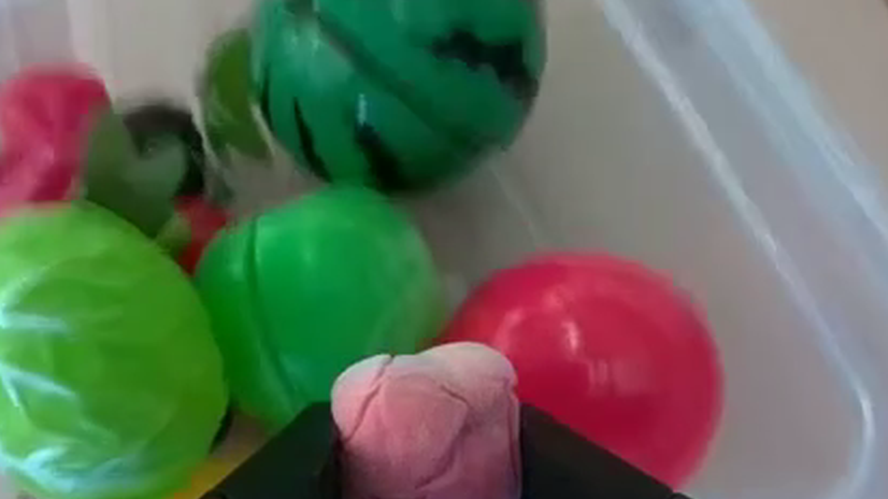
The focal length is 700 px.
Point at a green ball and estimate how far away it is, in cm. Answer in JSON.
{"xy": [312, 293], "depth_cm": 11.5}
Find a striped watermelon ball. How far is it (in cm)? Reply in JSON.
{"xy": [396, 50], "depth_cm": 12.9}
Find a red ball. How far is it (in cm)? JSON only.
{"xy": [603, 362], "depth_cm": 12.0}
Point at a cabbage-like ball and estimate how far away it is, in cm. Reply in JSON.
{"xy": [67, 362], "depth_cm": 9.4}
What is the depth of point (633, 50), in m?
0.18
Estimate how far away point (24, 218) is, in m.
0.10
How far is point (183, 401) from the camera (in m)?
0.10
